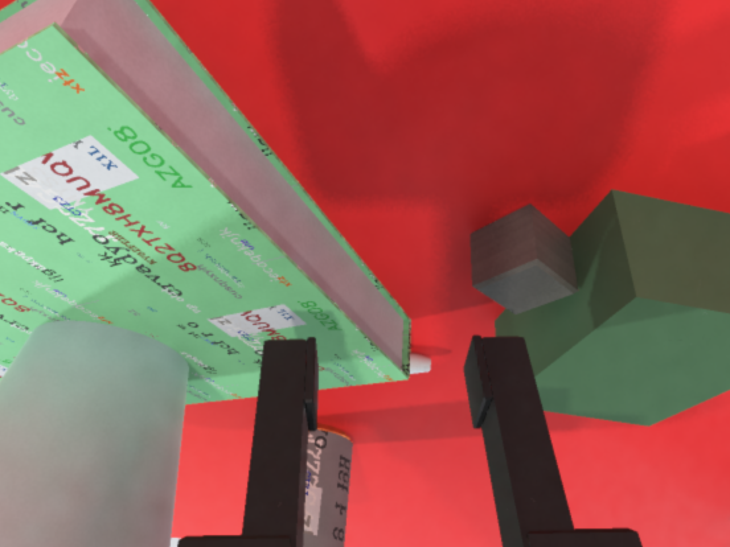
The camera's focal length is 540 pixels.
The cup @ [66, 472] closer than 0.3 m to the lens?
yes
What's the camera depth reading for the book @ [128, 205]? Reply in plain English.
Roughly 0.115 m from the viewpoint.
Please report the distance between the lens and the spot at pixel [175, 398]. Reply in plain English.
Close to 0.172 m.
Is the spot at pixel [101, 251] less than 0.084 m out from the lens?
no
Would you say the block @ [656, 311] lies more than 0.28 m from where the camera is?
no
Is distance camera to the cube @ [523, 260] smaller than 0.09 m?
no
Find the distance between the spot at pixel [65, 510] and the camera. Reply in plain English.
Roughly 0.132 m from the viewpoint.
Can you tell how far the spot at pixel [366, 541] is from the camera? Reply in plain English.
It's about 0.719 m away.
